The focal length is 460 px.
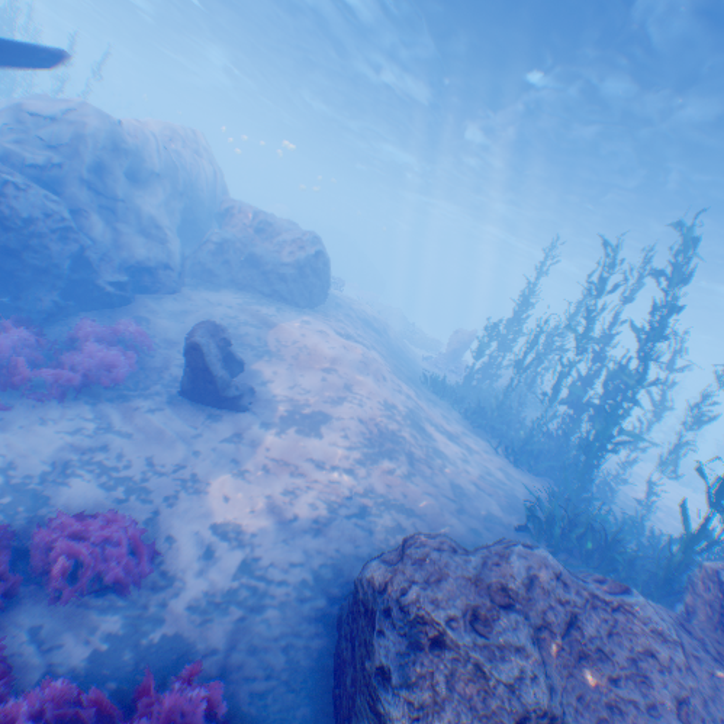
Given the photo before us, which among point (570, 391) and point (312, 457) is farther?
point (570, 391)

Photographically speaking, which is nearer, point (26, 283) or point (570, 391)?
point (26, 283)

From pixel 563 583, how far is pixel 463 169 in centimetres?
3080

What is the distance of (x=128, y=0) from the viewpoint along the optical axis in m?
30.1

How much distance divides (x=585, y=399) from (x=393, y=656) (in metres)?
10.9

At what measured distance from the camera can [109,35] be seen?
138ft

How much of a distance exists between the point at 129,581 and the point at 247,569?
5.07ft

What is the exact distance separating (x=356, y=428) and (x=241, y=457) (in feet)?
8.93

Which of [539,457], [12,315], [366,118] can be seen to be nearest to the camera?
[12,315]

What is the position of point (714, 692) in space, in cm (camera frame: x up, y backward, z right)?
(-374, -552, 403)

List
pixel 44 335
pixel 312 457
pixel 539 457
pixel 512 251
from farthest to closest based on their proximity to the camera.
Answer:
1. pixel 512 251
2. pixel 539 457
3. pixel 44 335
4. pixel 312 457

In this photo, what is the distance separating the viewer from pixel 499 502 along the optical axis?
33.2 ft

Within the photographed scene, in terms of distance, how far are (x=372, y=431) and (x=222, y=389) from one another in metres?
3.46

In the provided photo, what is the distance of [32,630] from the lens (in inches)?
229

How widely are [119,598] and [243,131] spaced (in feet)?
204

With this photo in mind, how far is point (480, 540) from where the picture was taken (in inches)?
334

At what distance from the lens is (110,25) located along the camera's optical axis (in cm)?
3823

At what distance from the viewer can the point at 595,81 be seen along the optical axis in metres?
15.5

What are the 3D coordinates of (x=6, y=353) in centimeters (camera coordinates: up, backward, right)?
(22, -956, -716)

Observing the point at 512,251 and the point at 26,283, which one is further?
the point at 512,251

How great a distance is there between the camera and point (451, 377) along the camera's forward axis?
2293cm

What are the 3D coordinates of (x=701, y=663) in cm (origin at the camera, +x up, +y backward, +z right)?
(-358, -577, 407)

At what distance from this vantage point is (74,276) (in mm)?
12118
